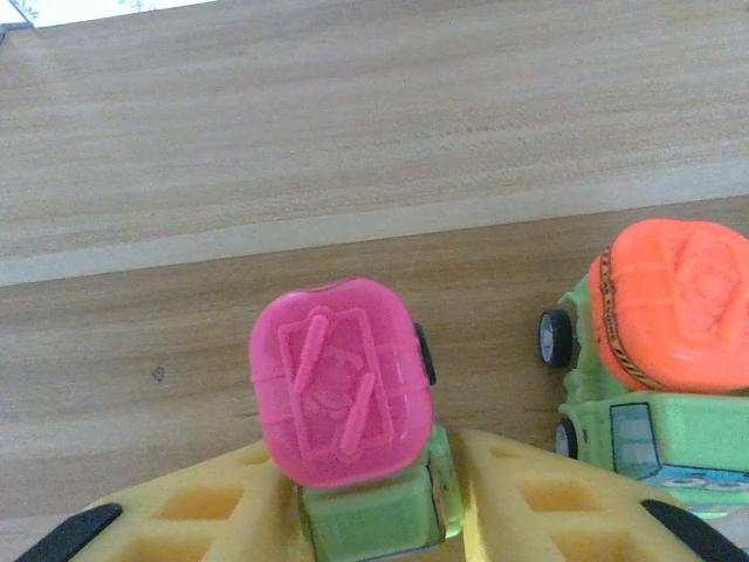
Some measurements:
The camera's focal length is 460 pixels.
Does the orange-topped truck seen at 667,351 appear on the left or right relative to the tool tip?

Right

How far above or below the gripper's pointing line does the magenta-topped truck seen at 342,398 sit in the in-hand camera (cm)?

Up by 2.7 centimeters

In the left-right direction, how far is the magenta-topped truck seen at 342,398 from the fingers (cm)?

Left by 0.6 centimeters

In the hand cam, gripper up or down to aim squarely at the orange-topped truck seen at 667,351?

Up

